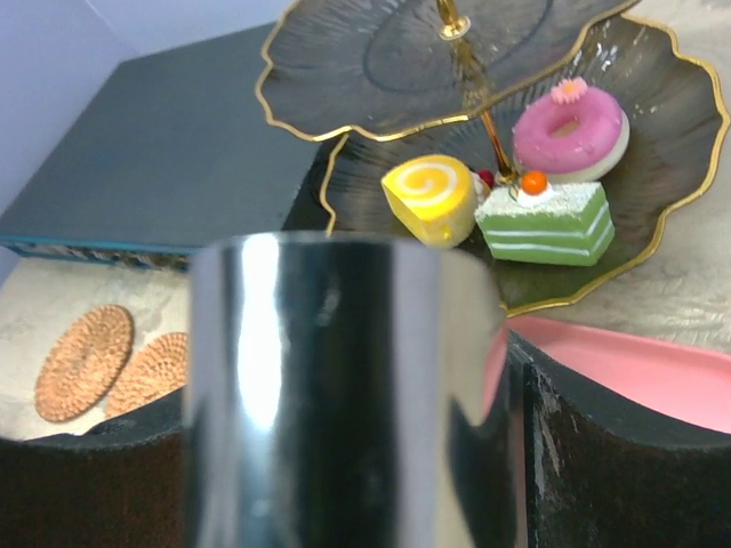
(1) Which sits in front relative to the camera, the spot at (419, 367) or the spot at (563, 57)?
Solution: the spot at (419, 367)
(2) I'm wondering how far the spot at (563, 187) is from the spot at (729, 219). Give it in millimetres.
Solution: approximately 93 mm
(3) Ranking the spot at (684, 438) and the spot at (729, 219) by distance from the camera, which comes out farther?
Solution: the spot at (729, 219)
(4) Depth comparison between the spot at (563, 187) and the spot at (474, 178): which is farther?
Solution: the spot at (474, 178)
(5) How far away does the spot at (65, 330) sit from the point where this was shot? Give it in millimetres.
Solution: approximately 478 mm
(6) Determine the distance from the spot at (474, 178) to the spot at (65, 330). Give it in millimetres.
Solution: approximately 404 mm
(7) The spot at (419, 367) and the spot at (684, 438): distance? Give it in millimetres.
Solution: approximately 36 mm
